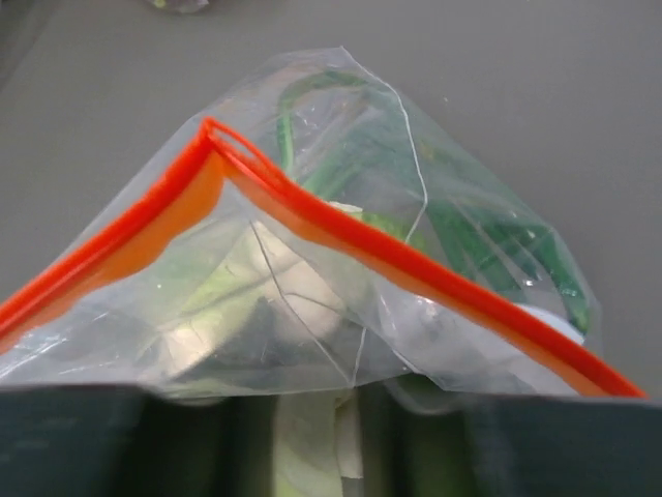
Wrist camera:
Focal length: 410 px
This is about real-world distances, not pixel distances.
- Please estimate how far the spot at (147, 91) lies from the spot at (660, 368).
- Approx. 332mm.
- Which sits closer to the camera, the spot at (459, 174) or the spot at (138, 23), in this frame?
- The spot at (459, 174).
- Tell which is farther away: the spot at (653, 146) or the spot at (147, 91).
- The spot at (147, 91).
